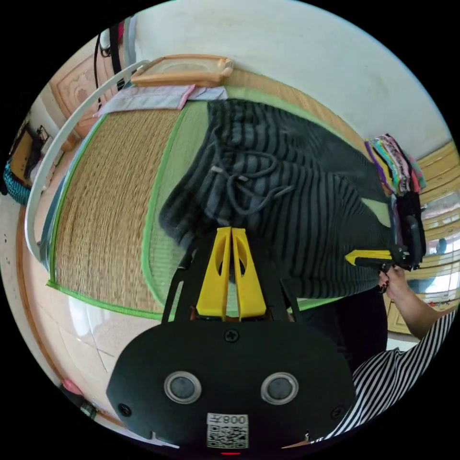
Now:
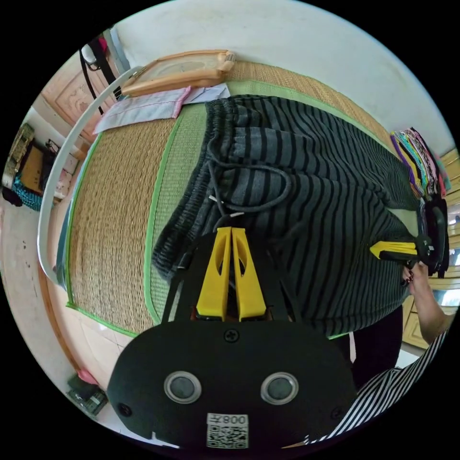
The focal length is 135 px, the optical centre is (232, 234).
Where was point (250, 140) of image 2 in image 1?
[245, 132]
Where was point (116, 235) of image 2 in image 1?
[116, 201]
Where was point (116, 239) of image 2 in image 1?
[116, 204]
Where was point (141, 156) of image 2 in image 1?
[148, 135]
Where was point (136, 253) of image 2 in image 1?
[137, 216]
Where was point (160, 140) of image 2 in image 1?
[167, 125]
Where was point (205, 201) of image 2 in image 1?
[209, 170]
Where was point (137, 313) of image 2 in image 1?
[131, 281]
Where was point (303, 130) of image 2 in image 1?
[285, 130]
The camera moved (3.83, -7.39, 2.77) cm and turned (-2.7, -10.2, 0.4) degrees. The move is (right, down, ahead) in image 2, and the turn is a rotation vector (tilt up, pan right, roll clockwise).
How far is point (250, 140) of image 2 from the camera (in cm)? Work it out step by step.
Match in image 1: (245, 132)
Lens distortion: too large to triangulate
Estimated depth: about 20.3 cm
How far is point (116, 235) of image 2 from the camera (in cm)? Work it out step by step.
Match in image 1: (116, 201)
Lens distortion: too large to triangulate
Estimated depth: about 19.9 cm
